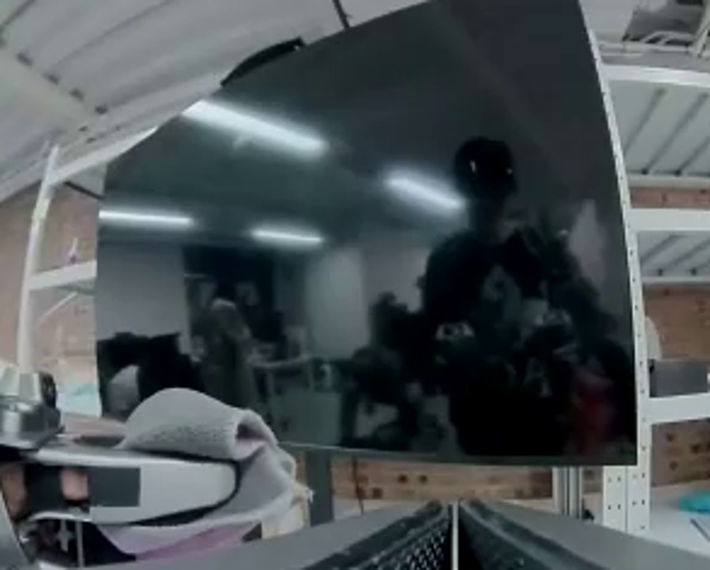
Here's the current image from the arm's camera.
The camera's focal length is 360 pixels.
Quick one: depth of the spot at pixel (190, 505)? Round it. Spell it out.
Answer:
seventeen centimetres
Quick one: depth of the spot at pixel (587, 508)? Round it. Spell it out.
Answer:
ninety-three centimetres
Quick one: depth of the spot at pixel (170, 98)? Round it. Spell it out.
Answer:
two hundred twenty-two centimetres
